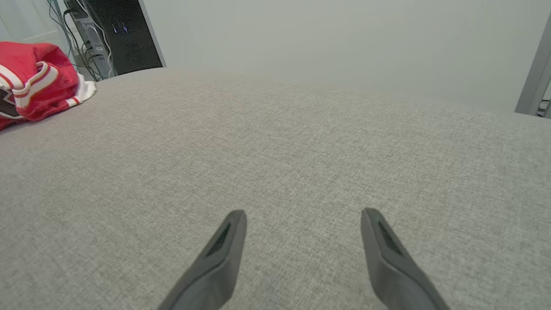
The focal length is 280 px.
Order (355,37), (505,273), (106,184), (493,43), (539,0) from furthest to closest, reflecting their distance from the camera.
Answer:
(355,37)
(493,43)
(539,0)
(106,184)
(505,273)

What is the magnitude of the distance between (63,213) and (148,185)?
0.172 feet

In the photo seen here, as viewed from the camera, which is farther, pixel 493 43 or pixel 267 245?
pixel 493 43

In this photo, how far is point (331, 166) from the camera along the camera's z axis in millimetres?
178

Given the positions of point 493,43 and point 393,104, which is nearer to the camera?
point 393,104

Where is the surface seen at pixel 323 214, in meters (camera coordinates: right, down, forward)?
(0.024, 0.030, 0.142)

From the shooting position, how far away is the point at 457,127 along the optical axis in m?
0.21

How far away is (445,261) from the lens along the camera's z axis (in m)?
0.11

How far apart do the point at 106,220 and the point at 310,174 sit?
0.399 feet

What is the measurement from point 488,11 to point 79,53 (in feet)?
5.60

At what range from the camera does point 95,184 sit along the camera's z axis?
0.20 meters

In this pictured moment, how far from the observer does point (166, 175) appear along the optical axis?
0.643ft

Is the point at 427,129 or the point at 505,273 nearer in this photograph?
the point at 505,273

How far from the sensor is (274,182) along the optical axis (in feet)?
0.56

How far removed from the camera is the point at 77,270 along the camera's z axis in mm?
138

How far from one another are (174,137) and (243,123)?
5.7cm

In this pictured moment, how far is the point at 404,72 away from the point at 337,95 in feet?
1.05

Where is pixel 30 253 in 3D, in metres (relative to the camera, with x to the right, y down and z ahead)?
(-0.133, 0.053, 0.156)

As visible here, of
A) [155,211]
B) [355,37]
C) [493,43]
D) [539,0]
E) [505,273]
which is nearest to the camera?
[505,273]

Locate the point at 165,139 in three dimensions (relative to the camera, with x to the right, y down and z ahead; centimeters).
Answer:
(-9.0, -1.2, 24.5)

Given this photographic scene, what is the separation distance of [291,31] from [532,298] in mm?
659

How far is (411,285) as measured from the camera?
0.07m

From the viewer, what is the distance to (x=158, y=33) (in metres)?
0.96
